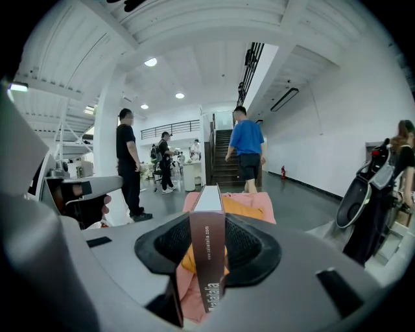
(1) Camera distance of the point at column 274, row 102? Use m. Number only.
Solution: 2.444
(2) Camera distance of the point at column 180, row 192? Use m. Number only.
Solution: 2.435
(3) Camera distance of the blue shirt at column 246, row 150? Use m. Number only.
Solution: 1.338
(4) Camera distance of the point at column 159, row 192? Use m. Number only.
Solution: 2.444
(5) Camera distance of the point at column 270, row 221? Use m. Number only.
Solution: 0.502
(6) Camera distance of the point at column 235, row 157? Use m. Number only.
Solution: 3.668
